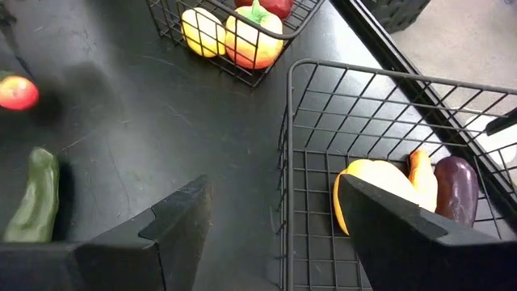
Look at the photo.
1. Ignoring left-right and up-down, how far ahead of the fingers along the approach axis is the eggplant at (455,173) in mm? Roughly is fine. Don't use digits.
one hundred eighty-two millimetres
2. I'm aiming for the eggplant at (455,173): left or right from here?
right
